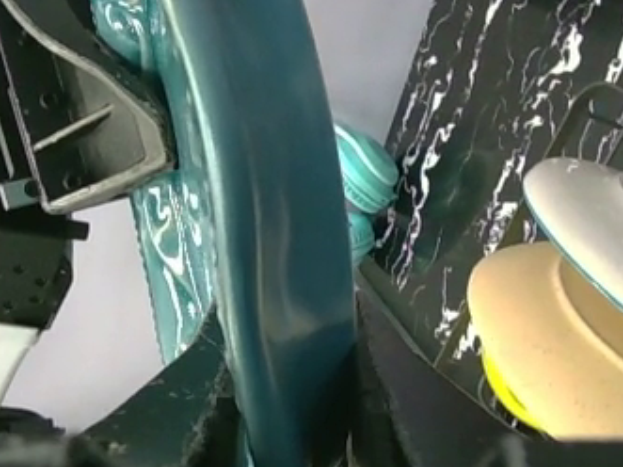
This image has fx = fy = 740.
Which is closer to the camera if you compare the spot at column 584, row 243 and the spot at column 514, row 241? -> The spot at column 584, row 243
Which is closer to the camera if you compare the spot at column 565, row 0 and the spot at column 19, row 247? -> The spot at column 19, row 247
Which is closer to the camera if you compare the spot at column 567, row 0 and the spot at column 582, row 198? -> The spot at column 582, row 198
